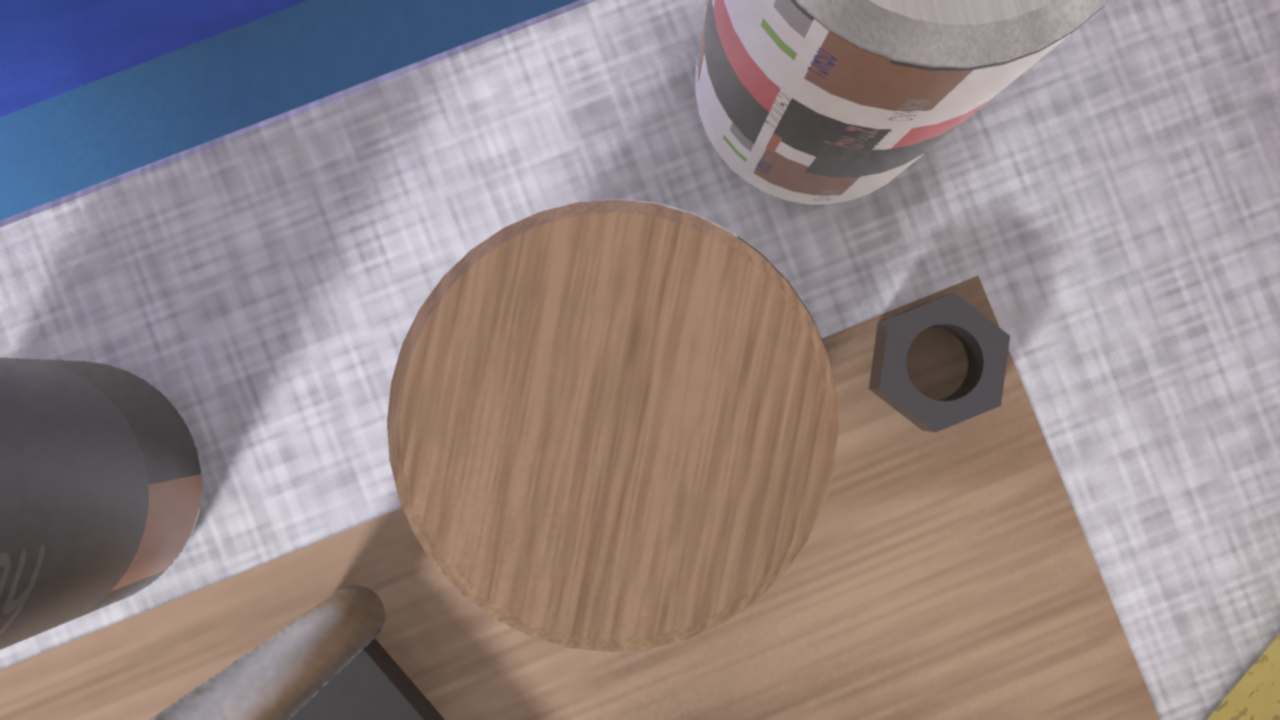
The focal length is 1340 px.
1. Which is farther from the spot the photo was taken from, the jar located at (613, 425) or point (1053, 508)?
That's point (1053, 508).
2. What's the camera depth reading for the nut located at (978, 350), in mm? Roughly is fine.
The nut located at (978, 350) sits about 282 mm away.
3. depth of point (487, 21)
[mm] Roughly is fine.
The camera is 1048 mm from point (487, 21).
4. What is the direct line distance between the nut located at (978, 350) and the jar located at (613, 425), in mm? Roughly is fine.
That's roughly 131 mm.
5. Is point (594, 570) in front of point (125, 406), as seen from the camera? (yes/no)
Yes
